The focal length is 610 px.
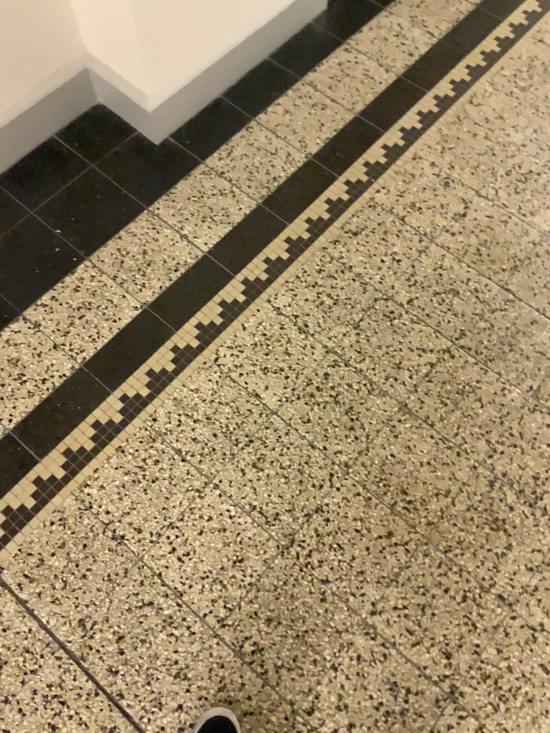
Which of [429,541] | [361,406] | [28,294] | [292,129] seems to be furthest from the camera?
[292,129]

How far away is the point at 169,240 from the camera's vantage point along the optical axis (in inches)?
59.4

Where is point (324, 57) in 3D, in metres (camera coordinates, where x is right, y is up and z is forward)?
(0.15, 0.89, 1.78)

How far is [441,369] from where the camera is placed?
1.38 m

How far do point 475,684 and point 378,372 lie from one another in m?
0.64

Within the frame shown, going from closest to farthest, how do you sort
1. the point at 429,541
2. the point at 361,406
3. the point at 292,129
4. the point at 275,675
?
the point at 275,675, the point at 429,541, the point at 361,406, the point at 292,129

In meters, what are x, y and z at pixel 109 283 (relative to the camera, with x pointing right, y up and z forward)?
(-0.40, 0.18, 1.46)

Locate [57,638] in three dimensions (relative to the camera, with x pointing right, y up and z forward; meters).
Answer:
(-0.41, -0.53, 1.14)

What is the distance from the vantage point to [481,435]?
1.31 metres

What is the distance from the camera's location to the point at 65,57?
60.2 inches

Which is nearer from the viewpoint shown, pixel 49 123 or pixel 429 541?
pixel 429 541

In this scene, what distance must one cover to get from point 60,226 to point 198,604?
3.16 feet

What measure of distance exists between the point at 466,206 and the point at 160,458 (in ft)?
3.28

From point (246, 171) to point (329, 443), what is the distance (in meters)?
0.77

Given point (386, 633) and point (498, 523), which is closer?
point (386, 633)

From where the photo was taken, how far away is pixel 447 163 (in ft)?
5.35

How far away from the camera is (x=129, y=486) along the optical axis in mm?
1259

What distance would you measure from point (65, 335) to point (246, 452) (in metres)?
0.50

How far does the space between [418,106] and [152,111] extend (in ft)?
2.44

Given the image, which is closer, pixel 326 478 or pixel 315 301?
pixel 326 478

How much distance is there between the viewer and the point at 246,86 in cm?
174

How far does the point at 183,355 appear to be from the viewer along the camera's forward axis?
4.53 feet

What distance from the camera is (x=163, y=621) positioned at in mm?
1155
